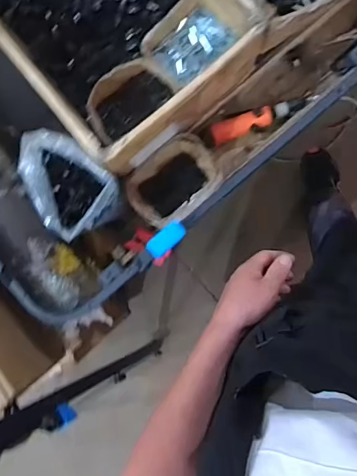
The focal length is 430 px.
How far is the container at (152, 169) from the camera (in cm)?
83.3
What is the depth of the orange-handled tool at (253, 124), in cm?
84.3
